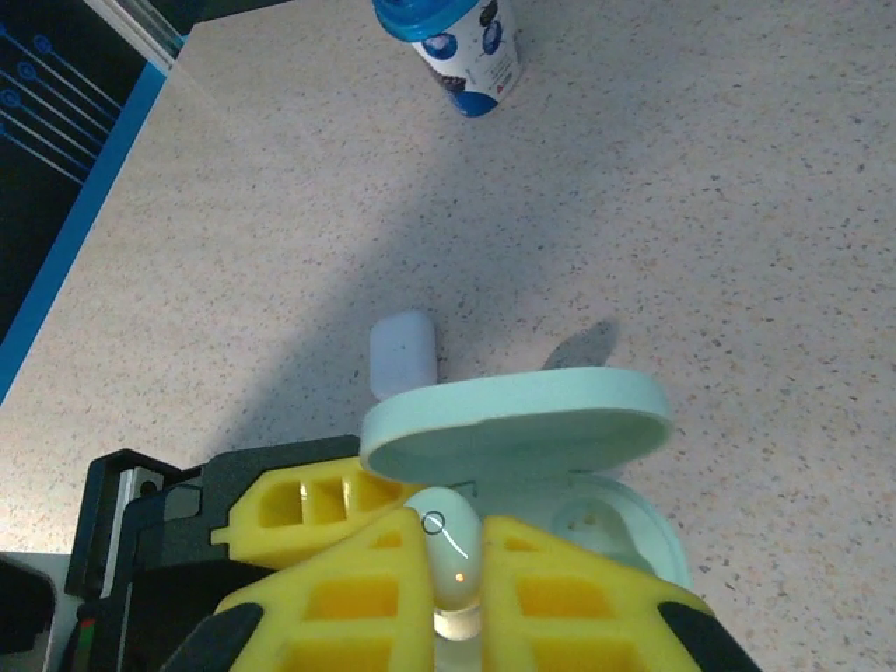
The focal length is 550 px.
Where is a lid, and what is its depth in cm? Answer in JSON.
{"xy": [452, 447], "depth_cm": 11.5}
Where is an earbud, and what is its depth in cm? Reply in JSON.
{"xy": [452, 525], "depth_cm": 9.1}
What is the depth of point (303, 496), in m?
0.13
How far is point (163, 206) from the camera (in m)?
0.54
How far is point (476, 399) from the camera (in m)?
0.09
